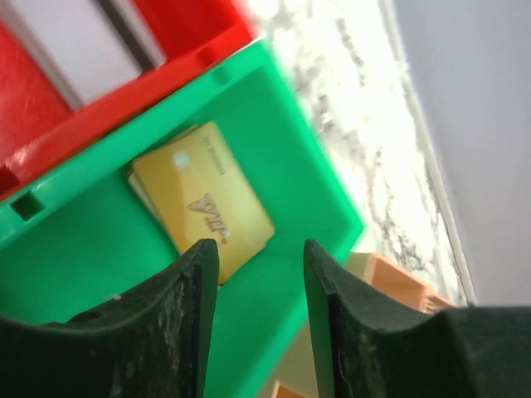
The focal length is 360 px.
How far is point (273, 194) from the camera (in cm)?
22.9
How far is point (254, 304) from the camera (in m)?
0.20
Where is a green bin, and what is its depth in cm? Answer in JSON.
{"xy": [71, 242], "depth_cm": 18.3}
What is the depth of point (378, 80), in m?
0.38
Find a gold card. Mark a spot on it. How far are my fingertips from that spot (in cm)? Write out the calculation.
Where the fingertips would meet: pixel (259, 246), depth ≈ 14.9 cm
Gold card: pixel (188, 182), depth ≈ 21.2 cm
Ahead = object depth - fingertip depth = 21.2 - 14.9 = 6.3 cm
Right of the fingertips ≈ -4.4 cm
Down from the fingertips ≈ -3.0 cm
Distance = √(ahead² + right² + down²) = √(6.3² + (-4.4)² + (-3.0)²) = 8.2 cm
